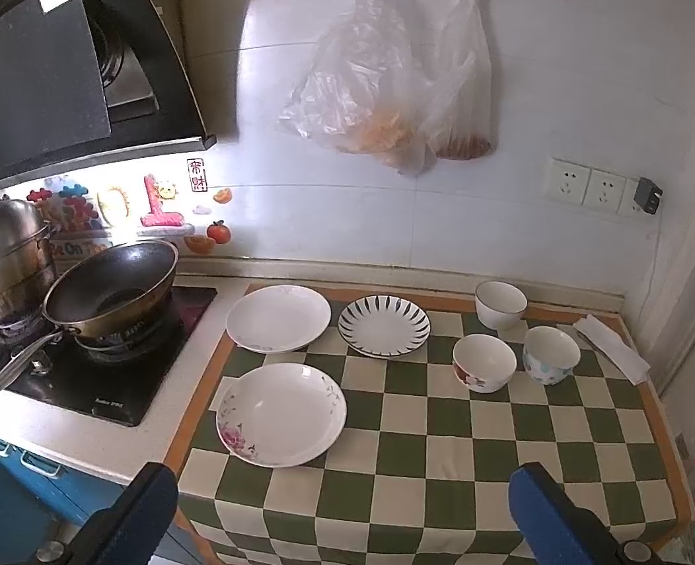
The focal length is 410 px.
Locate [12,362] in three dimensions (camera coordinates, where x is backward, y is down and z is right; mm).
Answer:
(-490, 106, -553)

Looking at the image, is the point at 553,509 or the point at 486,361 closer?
the point at 553,509

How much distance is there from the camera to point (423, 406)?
0.636 m

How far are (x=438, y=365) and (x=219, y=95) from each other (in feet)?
2.233

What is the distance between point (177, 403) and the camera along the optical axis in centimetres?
64.1

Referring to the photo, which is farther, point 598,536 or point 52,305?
point 52,305

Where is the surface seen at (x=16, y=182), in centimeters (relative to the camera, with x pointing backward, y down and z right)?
(-74.7, -29.3, -81.9)

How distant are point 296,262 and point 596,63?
0.790 meters

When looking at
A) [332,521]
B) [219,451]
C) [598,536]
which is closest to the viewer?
[598,536]

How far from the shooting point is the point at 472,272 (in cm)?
89.3

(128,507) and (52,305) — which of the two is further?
(52,305)

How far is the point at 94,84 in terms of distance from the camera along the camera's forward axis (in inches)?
20.16

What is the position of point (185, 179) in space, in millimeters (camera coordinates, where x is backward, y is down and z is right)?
(-859, -245, -366)

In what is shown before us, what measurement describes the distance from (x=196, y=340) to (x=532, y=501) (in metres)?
0.779

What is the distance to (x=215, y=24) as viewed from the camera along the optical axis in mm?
647

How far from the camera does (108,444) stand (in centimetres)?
56.2

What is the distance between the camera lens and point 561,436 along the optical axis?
22.51 inches

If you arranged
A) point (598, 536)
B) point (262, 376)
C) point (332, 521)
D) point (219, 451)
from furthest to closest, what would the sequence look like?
1. point (262, 376)
2. point (219, 451)
3. point (332, 521)
4. point (598, 536)

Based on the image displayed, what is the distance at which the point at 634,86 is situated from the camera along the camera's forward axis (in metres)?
0.578

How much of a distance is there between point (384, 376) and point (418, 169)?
388 mm

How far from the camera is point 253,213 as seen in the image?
0.892m

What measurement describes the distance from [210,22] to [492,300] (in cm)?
82.5

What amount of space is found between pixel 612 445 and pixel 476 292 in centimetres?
41.9
